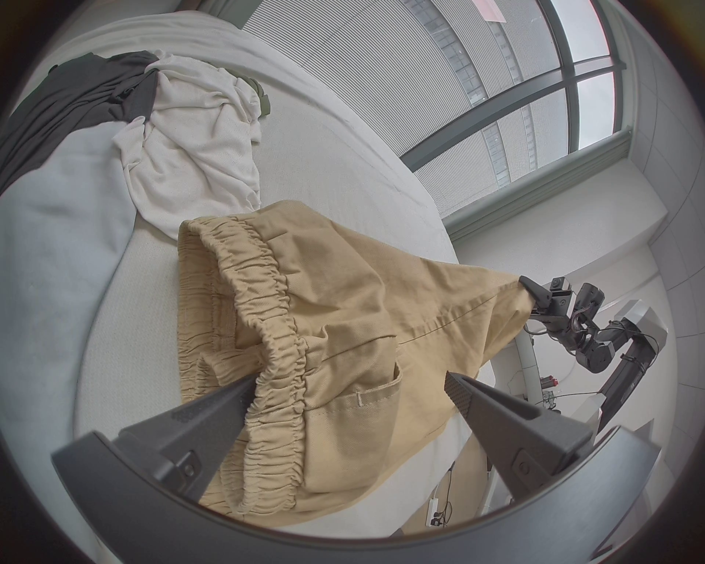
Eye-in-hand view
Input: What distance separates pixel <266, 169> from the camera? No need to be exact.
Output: About 20 centimetres
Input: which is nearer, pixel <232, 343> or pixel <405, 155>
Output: Pixel <232, 343>
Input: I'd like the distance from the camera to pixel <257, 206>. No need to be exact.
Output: About 17 centimetres
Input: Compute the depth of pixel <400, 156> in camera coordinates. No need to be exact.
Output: About 128 centimetres
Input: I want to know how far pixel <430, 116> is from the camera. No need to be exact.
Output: About 99 centimetres
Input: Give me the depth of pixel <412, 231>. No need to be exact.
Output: About 52 centimetres
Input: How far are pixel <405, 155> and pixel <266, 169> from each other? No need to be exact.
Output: About 145 centimetres
